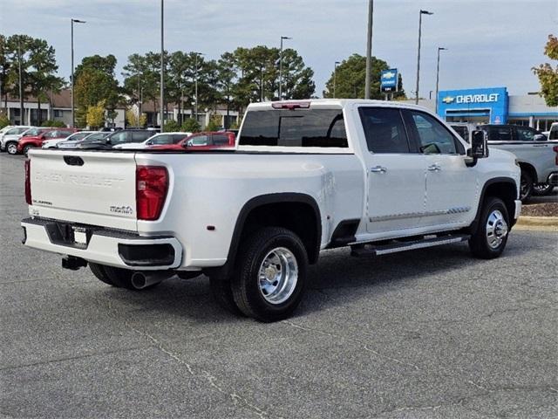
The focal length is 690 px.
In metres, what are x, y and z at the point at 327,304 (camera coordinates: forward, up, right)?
(6.51, -0.90, 0.46)

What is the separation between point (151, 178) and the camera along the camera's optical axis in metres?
5.08

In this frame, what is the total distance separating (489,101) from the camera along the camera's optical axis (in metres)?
61.8

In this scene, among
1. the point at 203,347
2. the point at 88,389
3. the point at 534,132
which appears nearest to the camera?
the point at 88,389

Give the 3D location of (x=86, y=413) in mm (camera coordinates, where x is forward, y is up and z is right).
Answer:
(3969, -1177, -1111)

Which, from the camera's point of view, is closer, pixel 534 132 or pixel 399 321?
pixel 399 321

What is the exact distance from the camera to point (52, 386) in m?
4.37

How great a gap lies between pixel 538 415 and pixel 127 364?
2681 mm

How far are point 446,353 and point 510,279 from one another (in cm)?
293

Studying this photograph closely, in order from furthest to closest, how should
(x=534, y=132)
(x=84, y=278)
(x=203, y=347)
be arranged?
(x=534, y=132) > (x=84, y=278) > (x=203, y=347)

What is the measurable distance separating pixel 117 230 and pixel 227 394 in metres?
1.75

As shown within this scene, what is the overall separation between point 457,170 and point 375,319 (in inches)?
110

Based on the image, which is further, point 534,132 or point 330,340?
point 534,132

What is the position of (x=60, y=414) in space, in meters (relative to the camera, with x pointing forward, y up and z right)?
(3.96, -1.18, -1.26)

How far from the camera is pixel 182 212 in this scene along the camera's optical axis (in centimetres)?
520

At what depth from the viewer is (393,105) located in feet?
24.6

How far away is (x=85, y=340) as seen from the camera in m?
5.29

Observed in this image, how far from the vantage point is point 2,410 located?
4035mm

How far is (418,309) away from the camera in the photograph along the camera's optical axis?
634 cm

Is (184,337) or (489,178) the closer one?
(184,337)

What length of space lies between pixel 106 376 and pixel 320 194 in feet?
8.42

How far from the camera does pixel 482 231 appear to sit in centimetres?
860

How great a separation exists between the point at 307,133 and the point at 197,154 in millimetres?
2304
